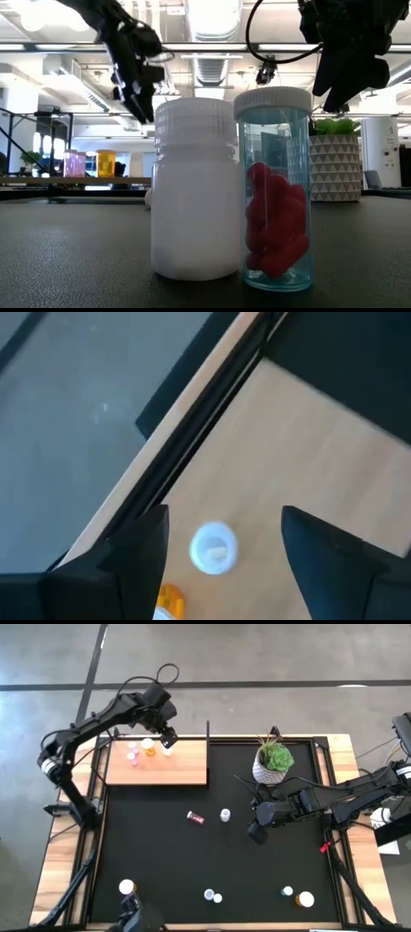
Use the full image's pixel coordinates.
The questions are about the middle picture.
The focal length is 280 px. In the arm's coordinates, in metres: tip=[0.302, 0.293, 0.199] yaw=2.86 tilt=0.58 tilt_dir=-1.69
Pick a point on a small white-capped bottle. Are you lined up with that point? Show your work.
Small white-capped bottle: pixel (212, 547)
Going straight down, the gripper lands at: (229, 524)
Offset right in the image ~ -0.011 m
Offset up in the image ~ -0.016 m
Image right, in the arm's axes = (cos(yaw), sin(yaw)) = (cos(2.86), sin(2.86)) = (-0.961, 0.278)
Image up, in the arm's axes = (-sin(yaw), cos(yaw)) = (-0.278, -0.961)
Move = offset right * image right + offset up * image up = -0.011 * (-0.961, 0.278) + (-0.016) * (-0.278, -0.961) = (0.015, 0.012) m
Goal = tip + move = (0.302, 0.293) + (0.015, 0.012) = (0.317, 0.305) m
Distance to move = sqrt(0.015**2 + 0.012**2) = 0.019 m
Lined up (within 0.02 m)? 0.019 < 0.02, so yes
